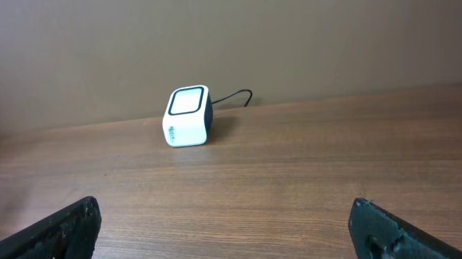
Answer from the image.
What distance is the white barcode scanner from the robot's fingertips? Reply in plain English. From the fingertips, the distance to the white barcode scanner comes to 43.7 cm.
